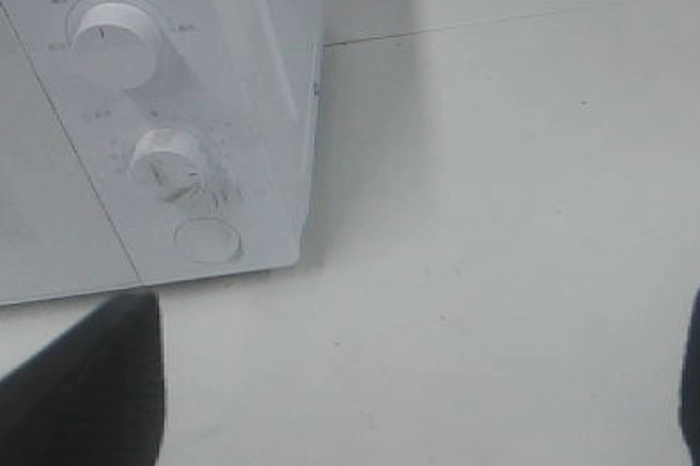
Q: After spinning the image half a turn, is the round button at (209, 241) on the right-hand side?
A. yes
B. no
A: A
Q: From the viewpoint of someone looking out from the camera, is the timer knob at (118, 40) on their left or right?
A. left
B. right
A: A
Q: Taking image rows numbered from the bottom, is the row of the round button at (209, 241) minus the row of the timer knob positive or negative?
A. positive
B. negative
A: B
